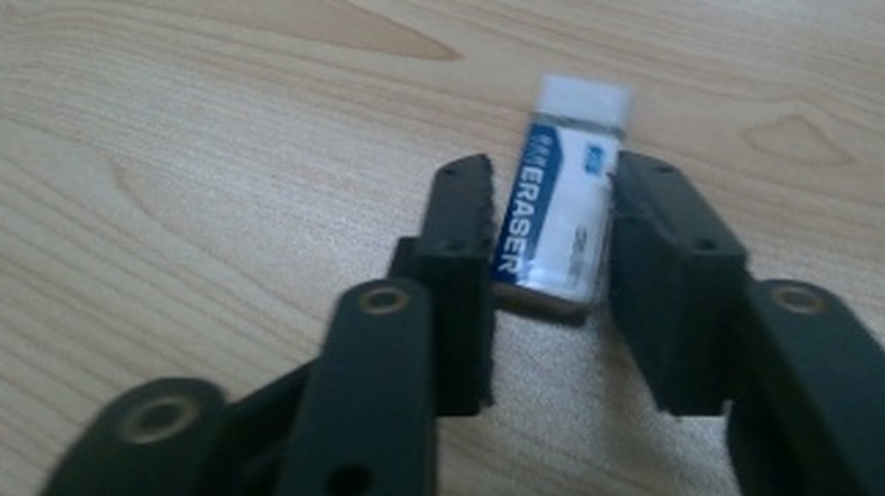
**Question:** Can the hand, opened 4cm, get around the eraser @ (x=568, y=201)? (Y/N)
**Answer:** Y

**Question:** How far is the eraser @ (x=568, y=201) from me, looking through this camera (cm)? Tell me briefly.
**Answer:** Close to 9.1cm.

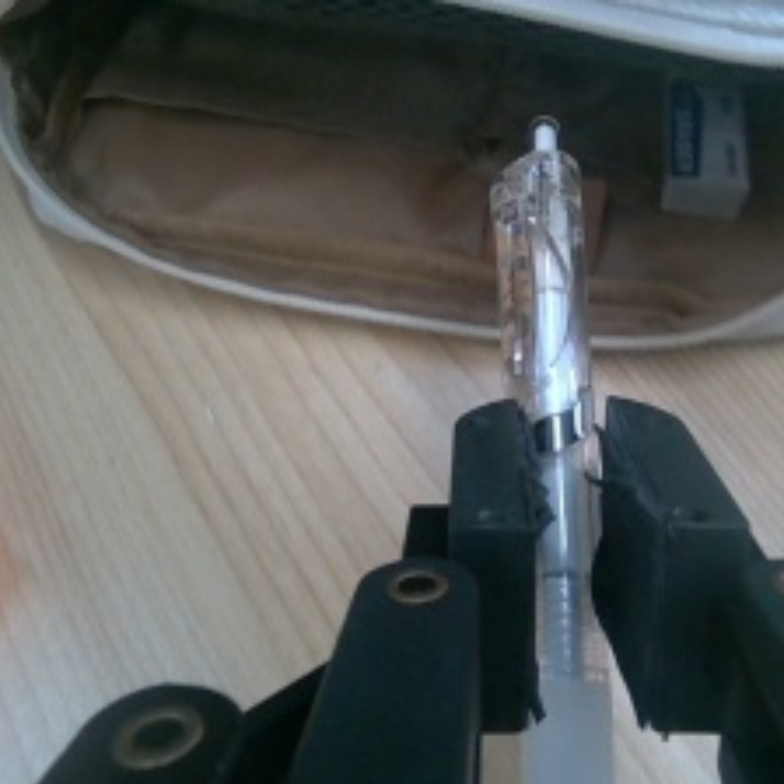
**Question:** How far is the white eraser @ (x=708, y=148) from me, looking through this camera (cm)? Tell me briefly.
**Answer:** Close to 17.5cm.

